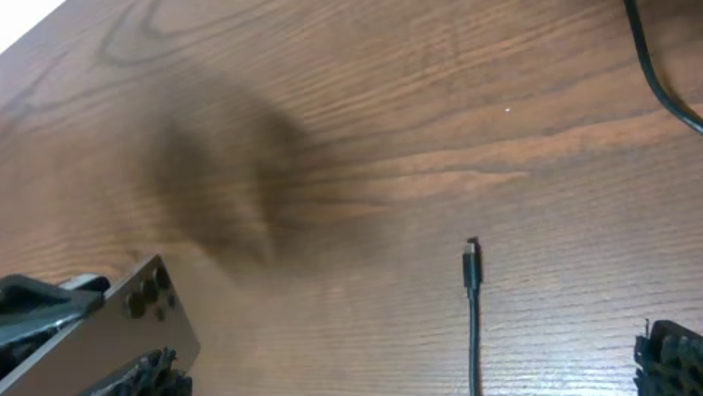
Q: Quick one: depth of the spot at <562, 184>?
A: Around 27.3 cm.
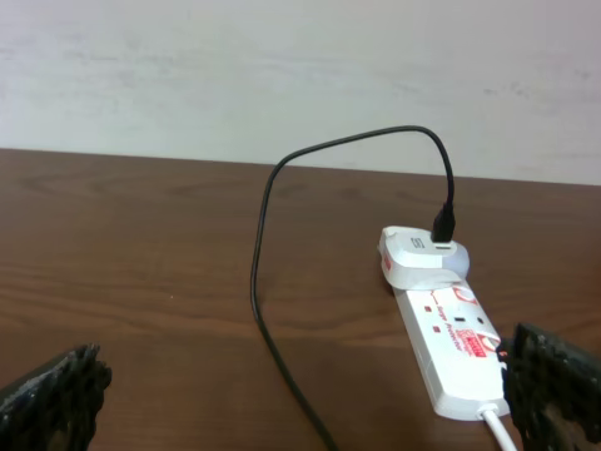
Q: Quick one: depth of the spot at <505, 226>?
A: Around 51.3 cm.
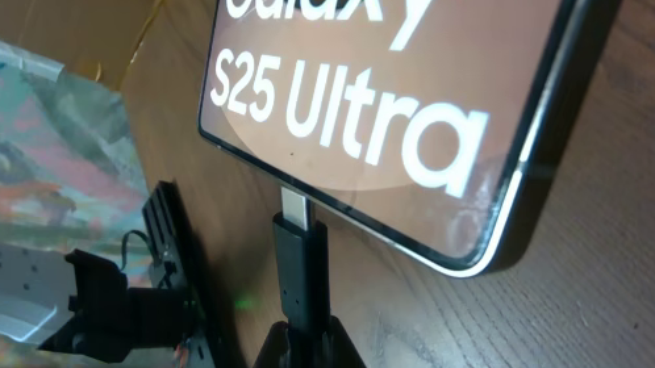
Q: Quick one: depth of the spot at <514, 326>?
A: Around 26.1 cm.
